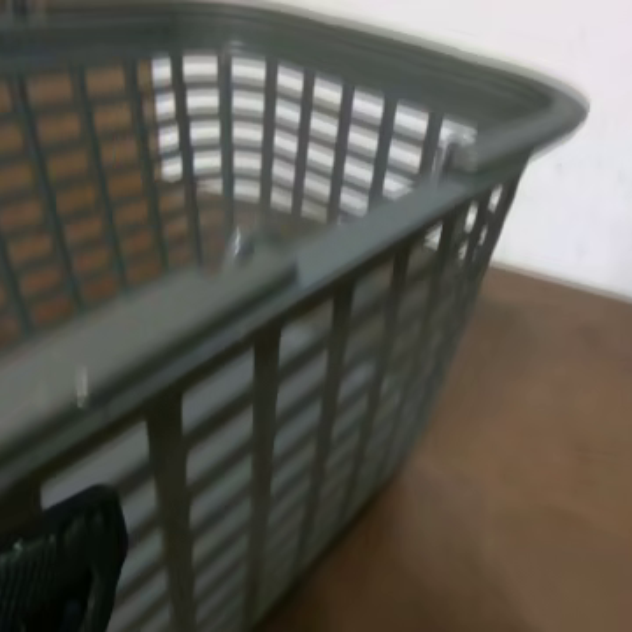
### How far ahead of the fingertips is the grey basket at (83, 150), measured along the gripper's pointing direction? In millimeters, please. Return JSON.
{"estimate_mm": 304}

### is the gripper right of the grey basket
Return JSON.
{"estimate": true}

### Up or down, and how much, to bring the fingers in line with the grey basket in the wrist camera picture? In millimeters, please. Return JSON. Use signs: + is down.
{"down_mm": -8}

